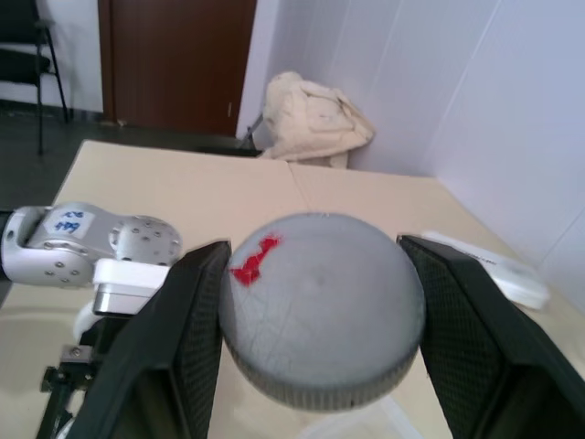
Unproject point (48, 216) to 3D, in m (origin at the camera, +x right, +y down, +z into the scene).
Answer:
(-0.175, -0.002, 0.265)

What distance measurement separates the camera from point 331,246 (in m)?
0.089

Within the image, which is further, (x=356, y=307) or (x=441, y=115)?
(x=441, y=115)

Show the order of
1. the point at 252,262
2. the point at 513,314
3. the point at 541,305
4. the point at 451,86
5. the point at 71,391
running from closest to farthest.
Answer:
the point at 513,314 → the point at 252,262 → the point at 71,391 → the point at 541,305 → the point at 451,86

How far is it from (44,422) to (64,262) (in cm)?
9.8

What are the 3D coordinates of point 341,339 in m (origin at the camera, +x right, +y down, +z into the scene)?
(0.011, 0.025, 0.074)

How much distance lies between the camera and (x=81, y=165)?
0.594m

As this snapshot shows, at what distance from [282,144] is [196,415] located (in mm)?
1098

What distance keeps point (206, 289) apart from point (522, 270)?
65.9 centimetres

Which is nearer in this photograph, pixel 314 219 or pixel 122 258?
pixel 314 219

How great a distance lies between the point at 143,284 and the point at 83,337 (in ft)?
0.190

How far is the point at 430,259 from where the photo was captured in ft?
0.270

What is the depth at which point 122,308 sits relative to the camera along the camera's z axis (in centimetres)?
21.9

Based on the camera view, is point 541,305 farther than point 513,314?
Yes

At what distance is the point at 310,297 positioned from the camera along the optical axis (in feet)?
0.260

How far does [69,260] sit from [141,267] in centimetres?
6.2

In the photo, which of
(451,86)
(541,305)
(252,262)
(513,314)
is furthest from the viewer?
(451,86)

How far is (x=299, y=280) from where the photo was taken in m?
0.082

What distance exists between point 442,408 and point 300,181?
0.666 meters

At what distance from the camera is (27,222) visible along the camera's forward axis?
10.10 inches

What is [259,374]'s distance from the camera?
0.074m

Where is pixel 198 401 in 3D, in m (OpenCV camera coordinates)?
(-0.016, 0.034, 0.067)

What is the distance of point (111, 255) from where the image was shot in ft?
0.846
